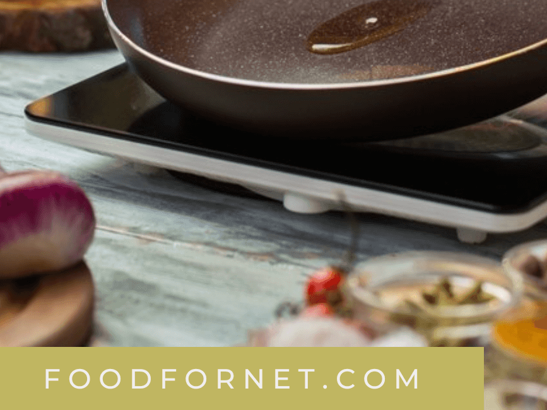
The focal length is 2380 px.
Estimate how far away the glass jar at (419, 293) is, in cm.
102.4
